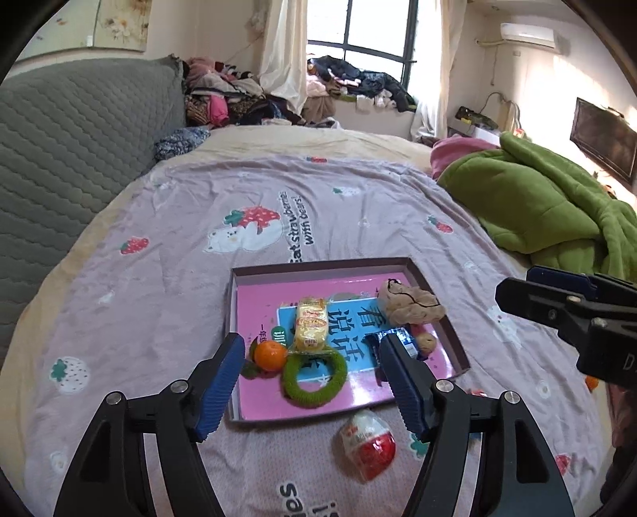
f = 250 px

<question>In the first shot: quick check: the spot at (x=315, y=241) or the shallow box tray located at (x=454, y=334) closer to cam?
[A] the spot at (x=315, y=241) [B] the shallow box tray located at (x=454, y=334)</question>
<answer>B</answer>
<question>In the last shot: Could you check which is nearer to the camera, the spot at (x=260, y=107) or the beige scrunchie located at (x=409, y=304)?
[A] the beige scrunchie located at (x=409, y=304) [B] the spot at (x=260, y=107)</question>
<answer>A</answer>
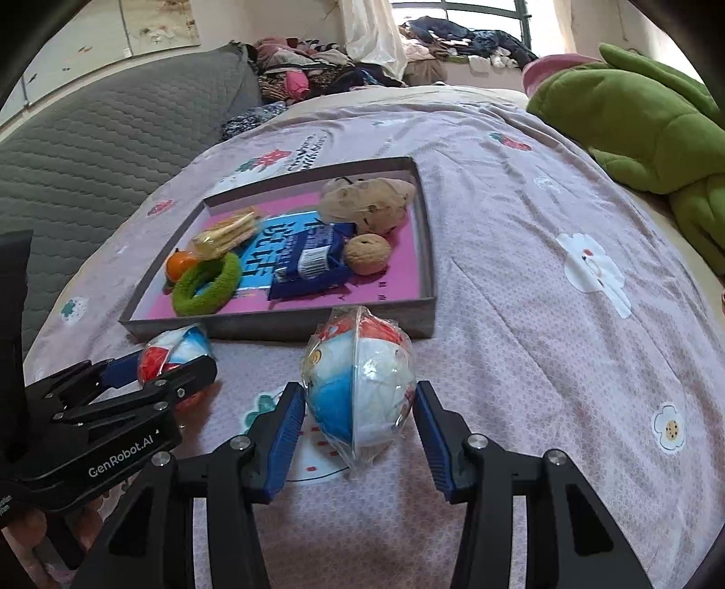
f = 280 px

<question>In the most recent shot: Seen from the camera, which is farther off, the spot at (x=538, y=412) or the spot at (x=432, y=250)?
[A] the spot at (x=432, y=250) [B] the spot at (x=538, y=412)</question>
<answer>A</answer>
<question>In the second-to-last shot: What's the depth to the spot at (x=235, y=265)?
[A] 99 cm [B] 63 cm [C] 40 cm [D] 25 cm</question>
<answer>C</answer>
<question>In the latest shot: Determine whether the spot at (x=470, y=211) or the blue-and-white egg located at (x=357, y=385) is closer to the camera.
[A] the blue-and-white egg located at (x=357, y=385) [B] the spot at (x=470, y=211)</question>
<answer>A</answer>
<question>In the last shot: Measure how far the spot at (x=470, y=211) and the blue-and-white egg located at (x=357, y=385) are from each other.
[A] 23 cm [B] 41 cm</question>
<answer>A</answer>
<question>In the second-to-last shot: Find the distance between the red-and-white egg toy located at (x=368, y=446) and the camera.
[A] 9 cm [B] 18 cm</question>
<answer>B</answer>
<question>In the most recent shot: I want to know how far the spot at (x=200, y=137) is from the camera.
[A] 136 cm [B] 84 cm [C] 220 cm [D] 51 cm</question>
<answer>B</answer>
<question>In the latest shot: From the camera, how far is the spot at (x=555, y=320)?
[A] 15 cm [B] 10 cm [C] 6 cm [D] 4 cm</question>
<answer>A</answer>
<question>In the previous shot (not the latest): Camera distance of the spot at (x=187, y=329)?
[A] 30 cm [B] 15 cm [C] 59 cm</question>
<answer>A</answer>
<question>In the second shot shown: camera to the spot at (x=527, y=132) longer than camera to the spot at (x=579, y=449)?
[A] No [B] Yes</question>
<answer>B</answer>
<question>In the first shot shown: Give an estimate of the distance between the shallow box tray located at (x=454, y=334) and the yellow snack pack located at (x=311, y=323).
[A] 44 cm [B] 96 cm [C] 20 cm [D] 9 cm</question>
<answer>C</answer>
